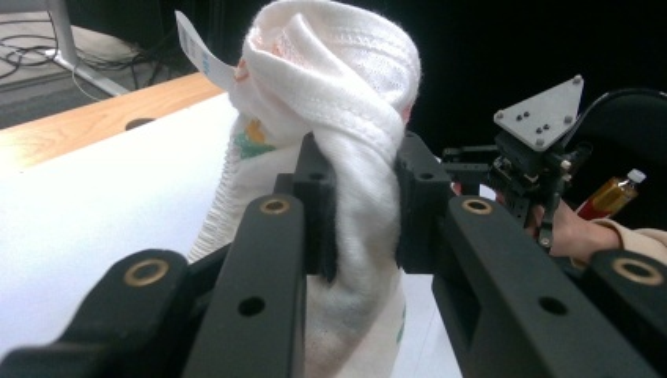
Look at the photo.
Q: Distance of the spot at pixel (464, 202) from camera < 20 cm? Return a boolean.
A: True
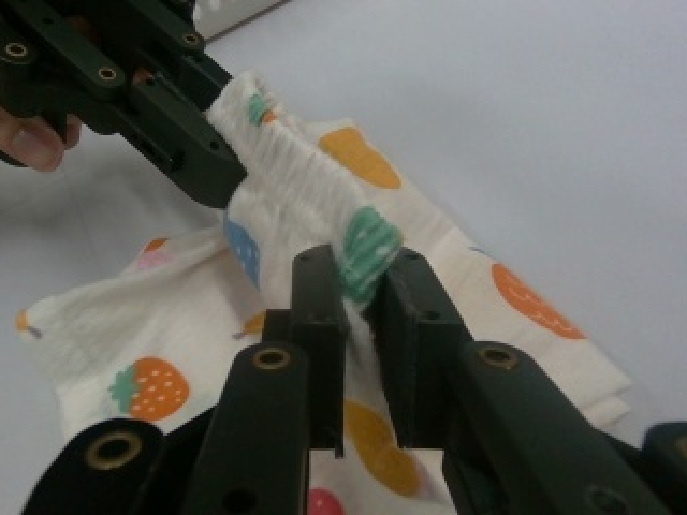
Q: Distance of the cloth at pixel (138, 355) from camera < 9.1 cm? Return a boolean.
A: False
